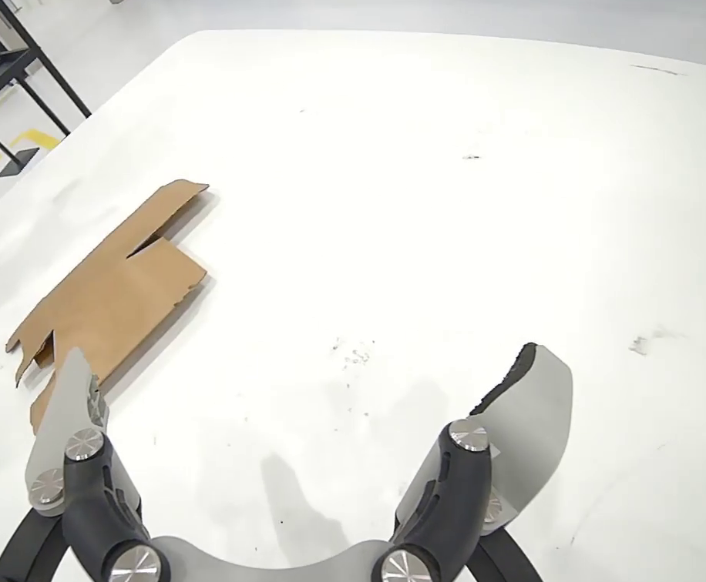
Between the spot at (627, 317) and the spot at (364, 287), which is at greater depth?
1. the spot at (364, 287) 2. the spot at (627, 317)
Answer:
1.
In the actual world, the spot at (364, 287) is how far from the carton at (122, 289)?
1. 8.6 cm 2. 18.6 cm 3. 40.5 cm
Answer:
2.
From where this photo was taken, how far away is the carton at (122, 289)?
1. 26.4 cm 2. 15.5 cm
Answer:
1.
